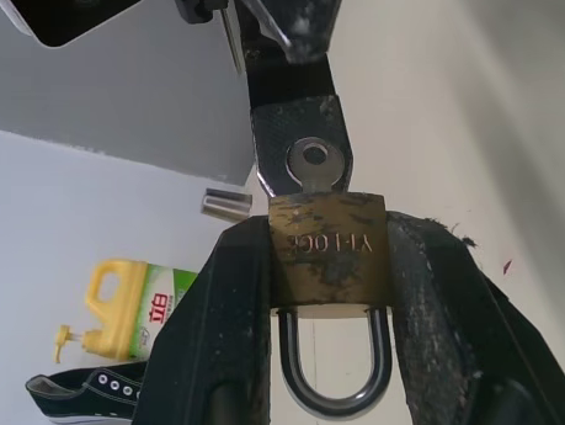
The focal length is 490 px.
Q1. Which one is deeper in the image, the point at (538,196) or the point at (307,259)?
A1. The point at (538,196) is farther.

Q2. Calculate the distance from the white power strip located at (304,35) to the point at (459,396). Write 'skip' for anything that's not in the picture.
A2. skip

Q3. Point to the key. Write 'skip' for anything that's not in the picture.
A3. (315,161)

